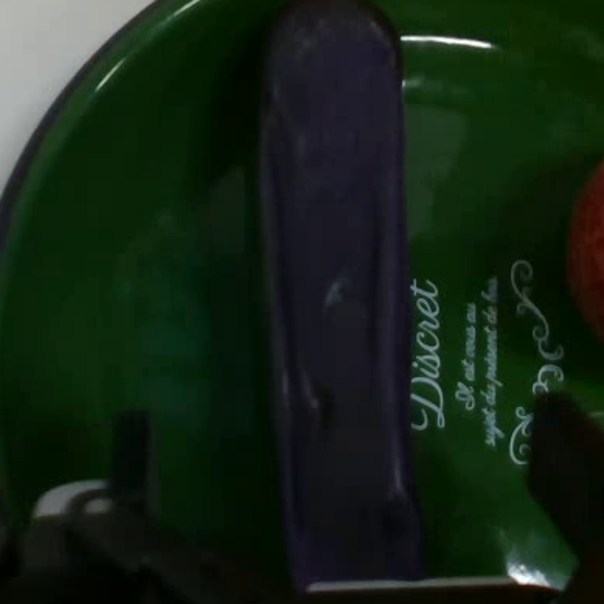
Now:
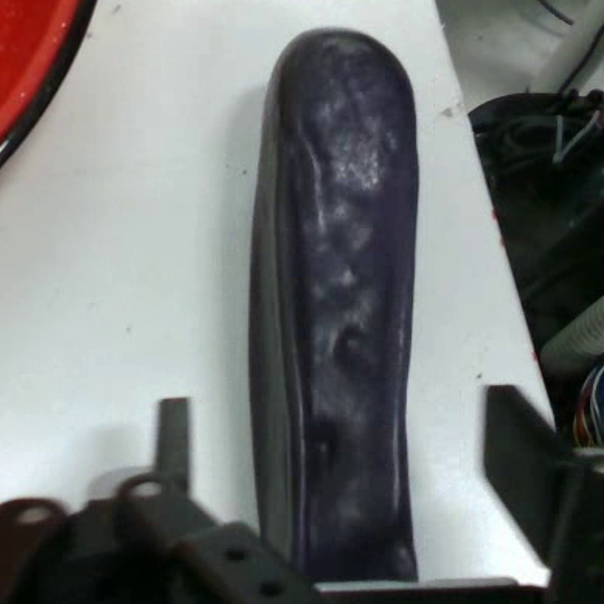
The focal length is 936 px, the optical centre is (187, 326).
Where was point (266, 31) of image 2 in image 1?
out of view
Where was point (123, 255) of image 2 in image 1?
out of view
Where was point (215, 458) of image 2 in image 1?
out of view
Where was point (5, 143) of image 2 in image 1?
out of view
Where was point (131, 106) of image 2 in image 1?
out of view
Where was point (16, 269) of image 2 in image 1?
out of view
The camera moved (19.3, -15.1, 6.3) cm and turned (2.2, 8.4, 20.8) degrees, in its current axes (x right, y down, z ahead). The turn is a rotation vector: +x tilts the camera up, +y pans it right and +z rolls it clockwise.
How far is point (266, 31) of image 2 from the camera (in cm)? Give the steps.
In image 1: out of view, so can't triangulate
Depth ≈ 27.6 cm
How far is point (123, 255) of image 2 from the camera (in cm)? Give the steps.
In image 1: out of view, so can't triangulate
Depth ≈ 25.2 cm
